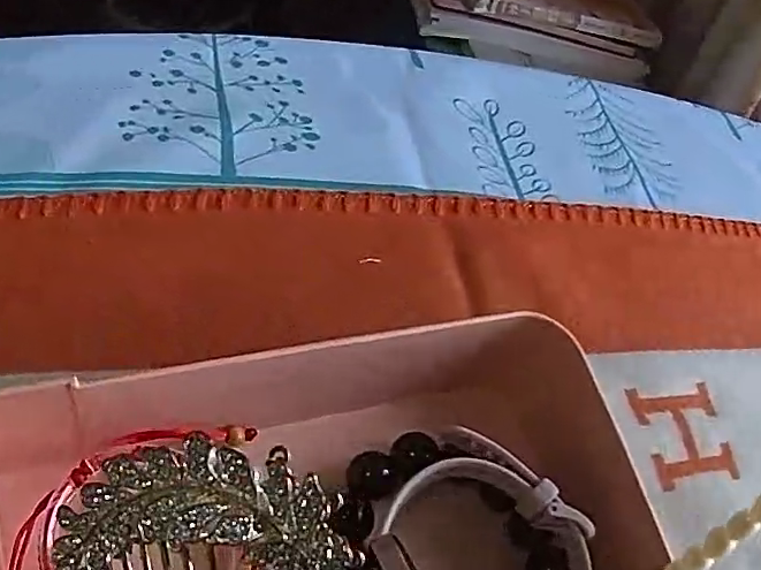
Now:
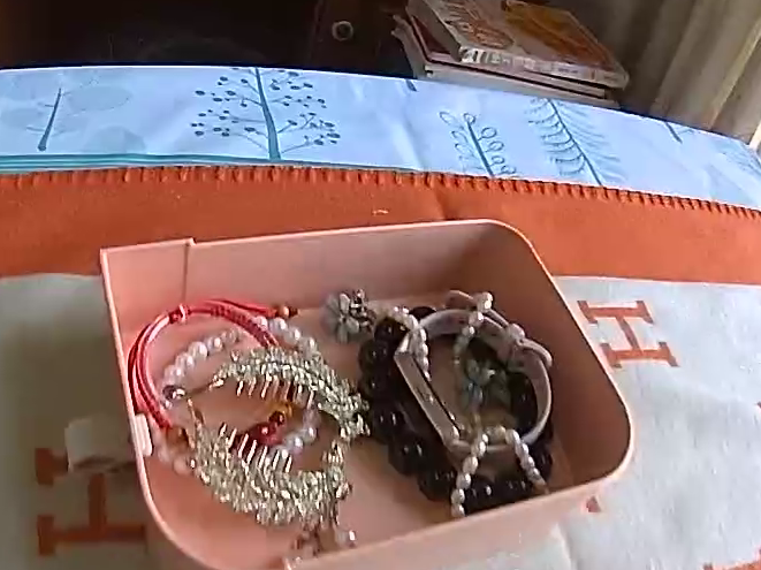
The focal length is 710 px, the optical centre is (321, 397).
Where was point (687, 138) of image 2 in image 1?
[746, 134]
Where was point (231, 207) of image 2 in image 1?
[162, 258]
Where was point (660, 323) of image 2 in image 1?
[721, 413]
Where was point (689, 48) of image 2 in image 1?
[736, 13]
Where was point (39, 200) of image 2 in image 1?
out of view
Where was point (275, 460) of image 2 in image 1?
out of view
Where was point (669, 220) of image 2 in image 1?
[733, 256]
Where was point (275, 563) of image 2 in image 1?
out of view
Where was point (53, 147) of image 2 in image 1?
out of view
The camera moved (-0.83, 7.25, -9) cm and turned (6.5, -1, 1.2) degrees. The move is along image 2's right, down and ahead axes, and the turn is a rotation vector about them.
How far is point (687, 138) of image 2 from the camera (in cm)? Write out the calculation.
Match in image 1: (746, 134)
Lens distortion: too large to triangulate
Depth: about 48.4 cm
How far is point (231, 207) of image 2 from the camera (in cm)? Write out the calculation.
Match in image 1: (162, 258)
Lens distortion: small
With the camera's turn undone = (162, 258) rotated by (-6.5, 1, -1.2) degrees = (175, 344)
Disparity in y = 344 - 207 = 137 px
Pixels from centre = 344 - 397 = -53 px
Depth = (focal length * move down - pixels from centre * move ahead) / disparity = (710 * 7.25 - (-53) * (-9)) / 137 = (5147.5 - 477) / 137 = 4670.5 / 137 = 34.1 cm
